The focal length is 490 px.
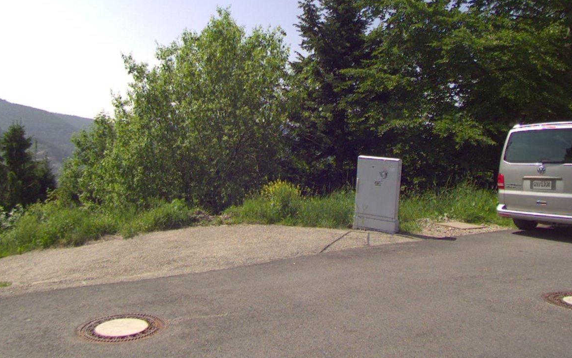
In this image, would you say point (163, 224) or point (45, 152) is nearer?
point (163, 224)

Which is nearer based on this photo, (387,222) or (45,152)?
(387,222)

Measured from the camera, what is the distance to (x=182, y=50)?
48.3ft

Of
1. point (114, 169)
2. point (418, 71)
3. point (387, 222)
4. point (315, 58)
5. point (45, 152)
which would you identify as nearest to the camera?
point (387, 222)

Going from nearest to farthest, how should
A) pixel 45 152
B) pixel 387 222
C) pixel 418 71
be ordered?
1. pixel 387 222
2. pixel 418 71
3. pixel 45 152

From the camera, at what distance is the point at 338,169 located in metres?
16.9

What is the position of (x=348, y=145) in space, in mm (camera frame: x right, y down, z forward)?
(2239, -1157, 17981)

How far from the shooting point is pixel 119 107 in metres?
16.7

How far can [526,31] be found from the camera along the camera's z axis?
12020mm

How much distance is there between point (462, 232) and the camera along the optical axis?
9421mm

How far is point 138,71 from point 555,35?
11781 millimetres

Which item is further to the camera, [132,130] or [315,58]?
[315,58]

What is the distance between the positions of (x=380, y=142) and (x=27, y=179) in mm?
25297

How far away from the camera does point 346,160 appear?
1962 cm

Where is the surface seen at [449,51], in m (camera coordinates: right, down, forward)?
(4.87, -3.69, 14.96)

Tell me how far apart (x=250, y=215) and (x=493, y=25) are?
8.93 m

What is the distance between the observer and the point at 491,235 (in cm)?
894

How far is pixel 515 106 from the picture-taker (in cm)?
1495

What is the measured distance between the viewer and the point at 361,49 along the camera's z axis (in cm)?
1579

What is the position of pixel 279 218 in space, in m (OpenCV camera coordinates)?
(-0.15, 0.76, 9.91)

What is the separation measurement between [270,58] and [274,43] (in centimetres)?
87

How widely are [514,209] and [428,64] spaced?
262 inches

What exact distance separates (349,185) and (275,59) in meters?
5.03
